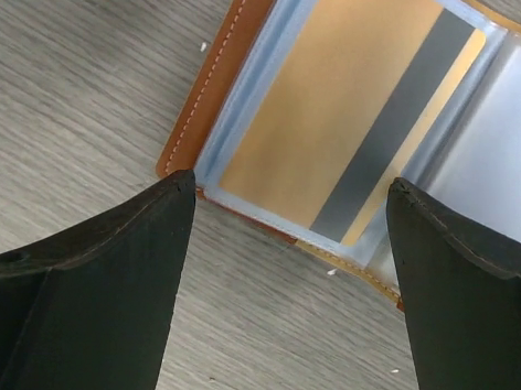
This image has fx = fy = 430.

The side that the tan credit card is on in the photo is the right.
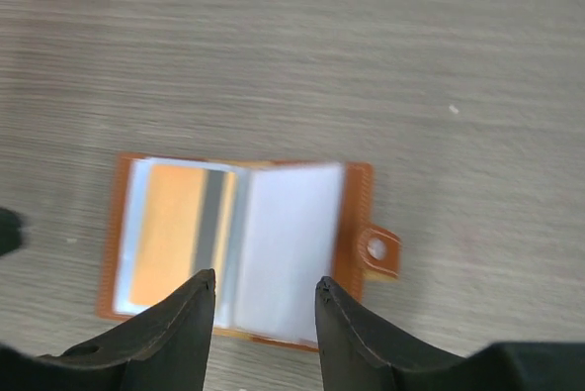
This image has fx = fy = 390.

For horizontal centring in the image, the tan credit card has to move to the right.
